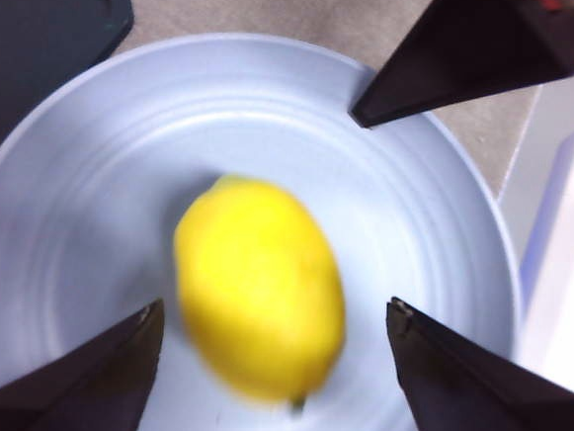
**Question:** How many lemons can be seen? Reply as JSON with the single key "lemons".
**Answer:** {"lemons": 1}

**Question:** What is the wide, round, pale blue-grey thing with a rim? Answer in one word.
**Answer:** Plate

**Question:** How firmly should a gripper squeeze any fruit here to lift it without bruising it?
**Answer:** Gently, just enough to hold

**Question:** Work out whether, in its camera frame, the gripper shifts up or down to point straight at the spot @ (x=23, y=54).
**Answer:** Up, in its own frame.

**Question:** The plate @ (x=73, y=204), left of the hand or right of it?
**Answer:** Easy: left.

**Question:** The spot @ (x=23, y=54) — left of the gripper or not? True or false?
**Answer:** true

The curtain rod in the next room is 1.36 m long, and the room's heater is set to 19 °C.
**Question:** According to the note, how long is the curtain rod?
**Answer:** The curtain rod is 1.36 m long.

**Question:** By how much should the gripper move forward to bring its tips level with the plate @ (x=73, y=204) (cm)?
**Answer:** 7.8 cm more.

